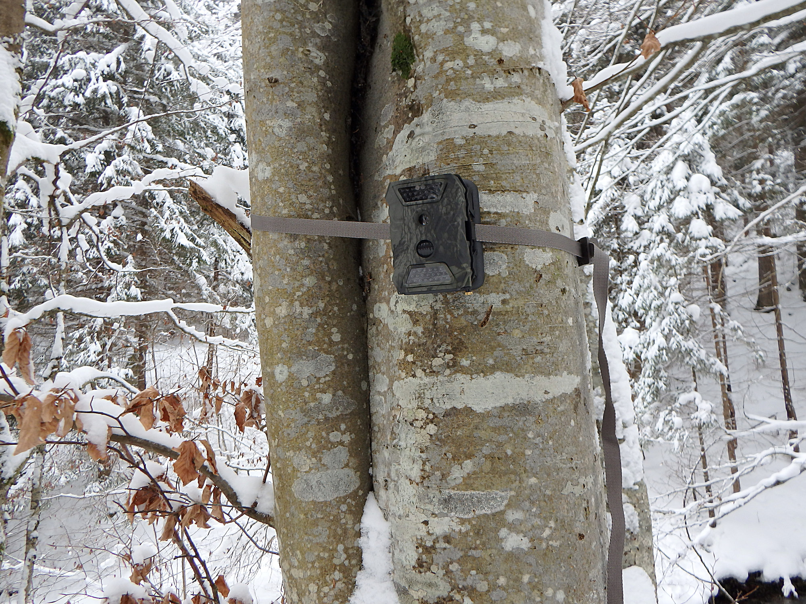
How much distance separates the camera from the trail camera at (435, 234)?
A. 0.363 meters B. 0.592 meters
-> B
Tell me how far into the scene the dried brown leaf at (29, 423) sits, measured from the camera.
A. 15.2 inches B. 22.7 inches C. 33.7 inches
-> C
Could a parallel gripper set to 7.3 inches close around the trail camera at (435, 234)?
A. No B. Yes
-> B
